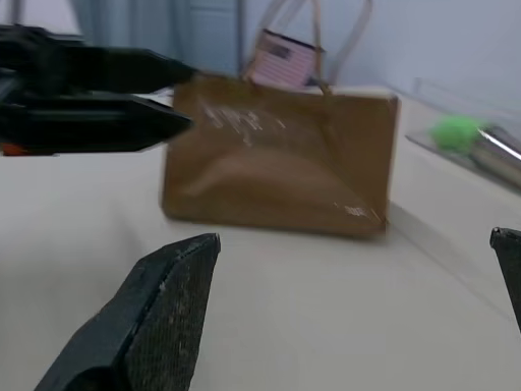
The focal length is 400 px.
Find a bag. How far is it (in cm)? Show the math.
Pixel: (270, 157)
Edges: (174, 95), (396, 116)
Apparent span = sqrt((396 - 174)**2 + (116 - 95)**2) = 223 px
Real span ~ 19.6 cm
Distance = focal length * real span / apparent span = 400 * 19.6 / 223 = 35.2 cm
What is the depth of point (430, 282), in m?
0.328
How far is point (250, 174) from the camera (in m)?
0.359
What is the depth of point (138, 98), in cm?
18.6
